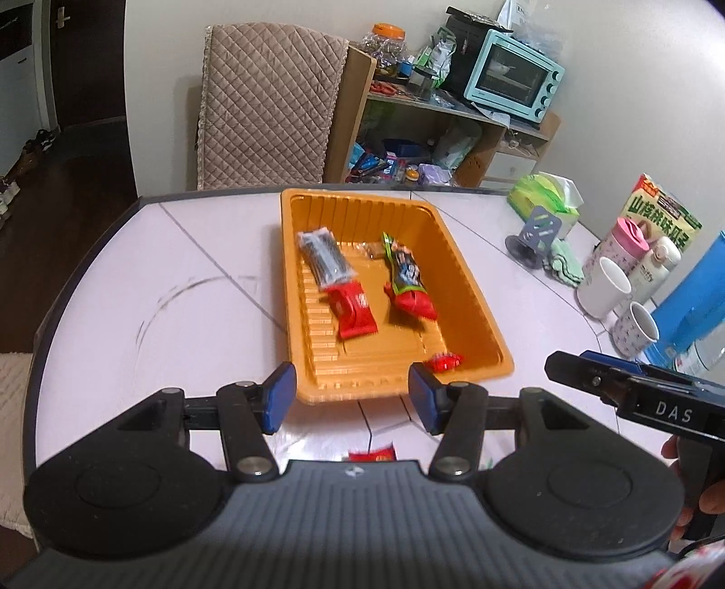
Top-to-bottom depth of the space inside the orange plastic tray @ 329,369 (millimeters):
65
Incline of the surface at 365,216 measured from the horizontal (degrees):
76
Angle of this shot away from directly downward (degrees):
43
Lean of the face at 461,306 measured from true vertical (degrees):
13
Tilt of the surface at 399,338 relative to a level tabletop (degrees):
0
